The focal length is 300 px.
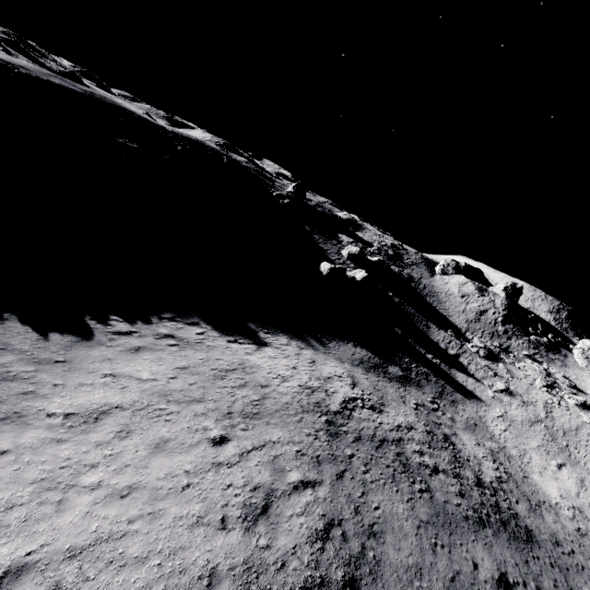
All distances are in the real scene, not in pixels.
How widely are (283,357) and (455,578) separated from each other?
12.1 metres

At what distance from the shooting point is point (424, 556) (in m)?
10.6

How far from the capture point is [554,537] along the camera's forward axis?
53.7 ft

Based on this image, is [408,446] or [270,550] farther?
[408,446]

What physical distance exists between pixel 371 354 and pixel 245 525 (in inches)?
803

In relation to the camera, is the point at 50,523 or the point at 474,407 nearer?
the point at 50,523

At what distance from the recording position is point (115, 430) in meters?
9.46

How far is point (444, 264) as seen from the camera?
4856 cm

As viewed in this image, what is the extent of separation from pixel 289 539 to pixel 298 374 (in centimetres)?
920

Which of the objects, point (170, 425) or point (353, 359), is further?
point (353, 359)

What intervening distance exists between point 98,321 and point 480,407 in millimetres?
31922

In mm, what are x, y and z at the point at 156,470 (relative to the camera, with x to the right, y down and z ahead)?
(-4156, 5260, 8836)

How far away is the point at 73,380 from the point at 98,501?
15.0 ft

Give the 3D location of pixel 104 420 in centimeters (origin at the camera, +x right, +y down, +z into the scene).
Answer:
(-618, 409, 958)

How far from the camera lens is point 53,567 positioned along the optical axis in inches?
244

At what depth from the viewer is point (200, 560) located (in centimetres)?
738

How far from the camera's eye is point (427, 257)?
163 feet

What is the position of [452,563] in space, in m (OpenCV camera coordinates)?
(5.82, 9.95, 10.92)

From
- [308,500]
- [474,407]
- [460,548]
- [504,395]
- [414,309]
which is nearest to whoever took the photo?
[308,500]

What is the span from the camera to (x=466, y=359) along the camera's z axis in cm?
3362

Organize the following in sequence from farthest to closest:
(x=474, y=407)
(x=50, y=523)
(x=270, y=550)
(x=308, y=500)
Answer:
1. (x=474, y=407)
2. (x=308, y=500)
3. (x=270, y=550)
4. (x=50, y=523)

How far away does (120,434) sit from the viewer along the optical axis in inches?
370

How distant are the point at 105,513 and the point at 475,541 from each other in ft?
47.5
